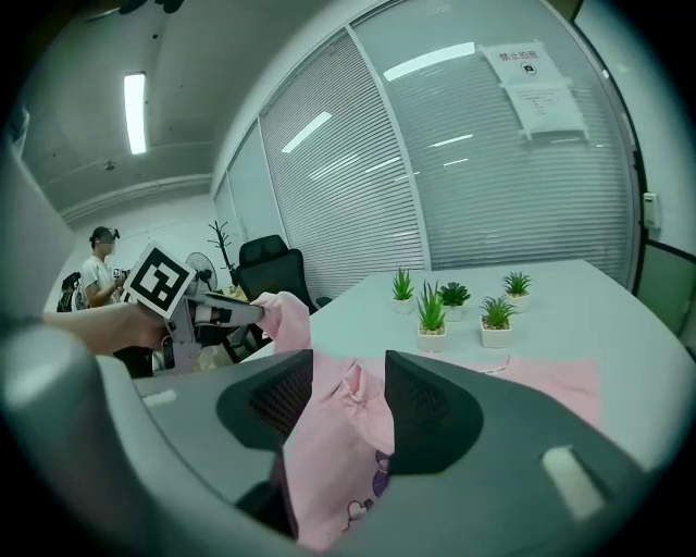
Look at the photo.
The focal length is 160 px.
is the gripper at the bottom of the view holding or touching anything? Yes, it has pink fabric between its dark jaws.
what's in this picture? A wrist-view shot of a gripper over a white table with pink fabric and five small potted plants, with another gripper device, an office chair, a fan and a person off to the left.
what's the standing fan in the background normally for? Blowing air to cool people
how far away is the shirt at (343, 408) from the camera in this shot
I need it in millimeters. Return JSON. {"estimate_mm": 210}
